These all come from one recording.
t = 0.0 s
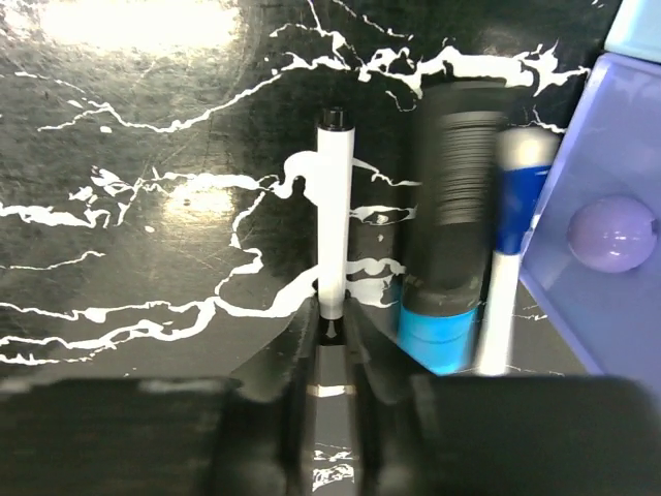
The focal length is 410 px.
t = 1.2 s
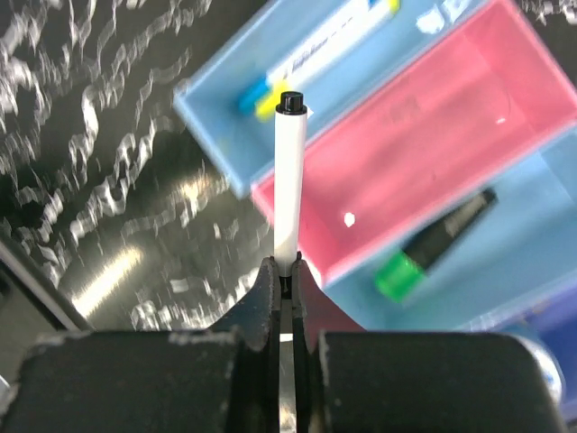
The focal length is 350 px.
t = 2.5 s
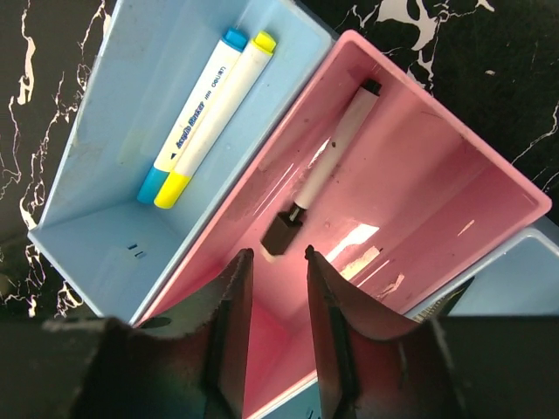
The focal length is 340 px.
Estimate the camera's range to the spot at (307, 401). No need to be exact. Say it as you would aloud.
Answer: twenty-one centimetres
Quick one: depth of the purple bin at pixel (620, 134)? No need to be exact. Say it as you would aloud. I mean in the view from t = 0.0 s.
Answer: eleven centimetres
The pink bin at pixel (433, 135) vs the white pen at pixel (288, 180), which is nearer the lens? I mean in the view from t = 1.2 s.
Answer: the white pen
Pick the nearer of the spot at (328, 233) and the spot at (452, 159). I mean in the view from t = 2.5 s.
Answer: the spot at (452, 159)
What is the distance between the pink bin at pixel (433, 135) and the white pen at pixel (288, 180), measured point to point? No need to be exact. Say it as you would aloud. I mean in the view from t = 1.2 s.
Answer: eighteen centimetres
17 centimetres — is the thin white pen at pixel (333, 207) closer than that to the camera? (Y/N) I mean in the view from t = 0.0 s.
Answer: Y
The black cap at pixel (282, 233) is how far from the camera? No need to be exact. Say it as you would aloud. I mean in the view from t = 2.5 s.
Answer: nineteen centimetres
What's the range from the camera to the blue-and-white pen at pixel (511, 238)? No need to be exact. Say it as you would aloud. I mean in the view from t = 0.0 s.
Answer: thirteen centimetres
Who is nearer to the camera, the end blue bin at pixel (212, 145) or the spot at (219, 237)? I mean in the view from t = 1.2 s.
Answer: the end blue bin at pixel (212, 145)
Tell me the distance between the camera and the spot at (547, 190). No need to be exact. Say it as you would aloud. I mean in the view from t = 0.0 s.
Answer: thirteen centimetres
